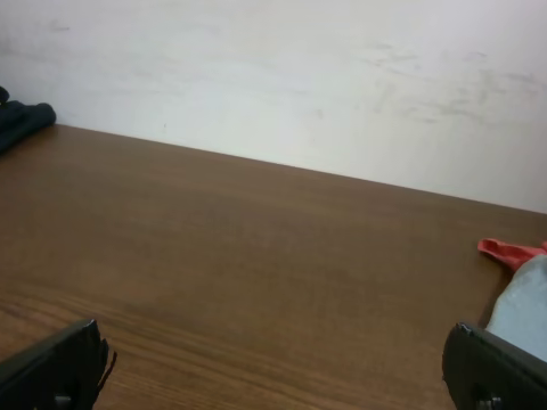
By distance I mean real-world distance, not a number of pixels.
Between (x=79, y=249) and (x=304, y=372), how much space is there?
26.4 cm

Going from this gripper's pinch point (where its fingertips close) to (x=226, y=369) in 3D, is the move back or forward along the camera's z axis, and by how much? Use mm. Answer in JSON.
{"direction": "forward", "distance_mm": 188}

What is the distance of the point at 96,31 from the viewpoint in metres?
0.61

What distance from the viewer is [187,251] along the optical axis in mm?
405

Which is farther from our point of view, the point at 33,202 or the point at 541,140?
the point at 541,140

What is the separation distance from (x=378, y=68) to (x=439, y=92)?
9.4 centimetres

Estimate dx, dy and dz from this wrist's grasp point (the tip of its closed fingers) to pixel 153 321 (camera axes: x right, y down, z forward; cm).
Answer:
(-10.3, 6.5, 22.1)

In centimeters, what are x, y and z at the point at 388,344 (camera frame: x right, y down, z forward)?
(9.9, 12.1, 31.8)

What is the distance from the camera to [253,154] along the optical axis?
0.65m

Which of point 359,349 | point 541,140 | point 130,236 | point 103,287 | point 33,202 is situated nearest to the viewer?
point 359,349

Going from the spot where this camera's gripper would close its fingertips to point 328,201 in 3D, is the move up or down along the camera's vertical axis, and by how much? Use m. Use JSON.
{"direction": "up", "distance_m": 0.040}

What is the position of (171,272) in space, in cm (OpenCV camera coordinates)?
(-10.2, 6.8, 37.1)

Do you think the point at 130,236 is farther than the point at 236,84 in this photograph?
No

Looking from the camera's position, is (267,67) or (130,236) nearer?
(130,236)

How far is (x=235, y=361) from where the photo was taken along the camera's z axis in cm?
29.0

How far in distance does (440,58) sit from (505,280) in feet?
1.01

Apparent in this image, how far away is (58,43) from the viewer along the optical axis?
24.93 inches

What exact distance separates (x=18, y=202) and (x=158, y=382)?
0.33 metres

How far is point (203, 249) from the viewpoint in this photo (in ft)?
1.34

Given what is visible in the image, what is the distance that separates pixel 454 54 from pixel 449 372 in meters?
0.53

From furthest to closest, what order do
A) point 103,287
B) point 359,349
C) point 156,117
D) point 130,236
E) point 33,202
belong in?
point 156,117, point 33,202, point 130,236, point 103,287, point 359,349

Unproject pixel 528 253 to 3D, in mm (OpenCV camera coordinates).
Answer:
(295, 56, 425)

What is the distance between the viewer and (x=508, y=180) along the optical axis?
56.7 centimetres

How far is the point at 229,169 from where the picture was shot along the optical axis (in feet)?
1.97

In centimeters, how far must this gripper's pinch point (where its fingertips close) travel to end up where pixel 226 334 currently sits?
23.3

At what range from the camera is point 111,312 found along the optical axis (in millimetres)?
320

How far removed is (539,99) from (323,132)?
0.30 metres
